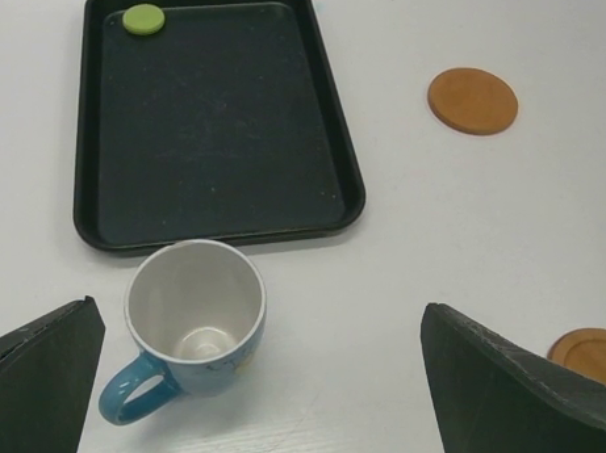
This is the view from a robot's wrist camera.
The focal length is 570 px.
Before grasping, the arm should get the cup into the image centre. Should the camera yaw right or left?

left

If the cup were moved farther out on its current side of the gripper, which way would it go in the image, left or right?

left

